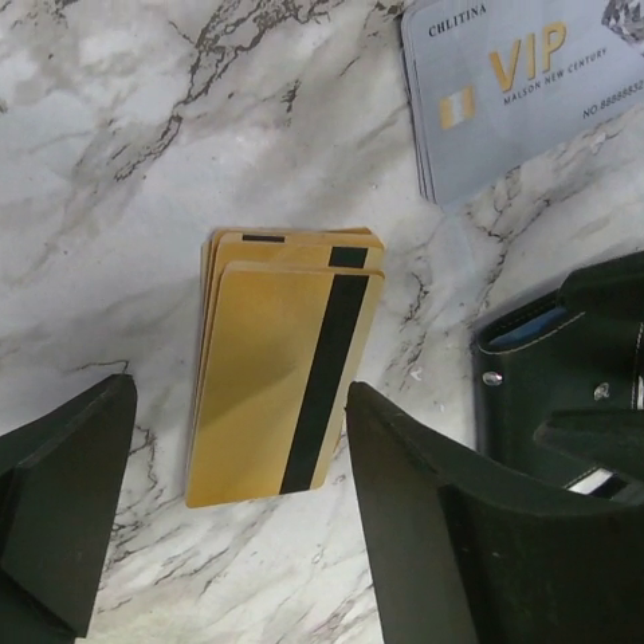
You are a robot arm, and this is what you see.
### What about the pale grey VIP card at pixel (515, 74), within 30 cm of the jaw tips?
yes

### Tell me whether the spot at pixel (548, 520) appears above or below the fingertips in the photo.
below

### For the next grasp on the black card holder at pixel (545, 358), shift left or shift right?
right

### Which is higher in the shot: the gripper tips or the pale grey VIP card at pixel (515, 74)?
the pale grey VIP card at pixel (515, 74)

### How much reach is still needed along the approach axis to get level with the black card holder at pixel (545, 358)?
0.037 m

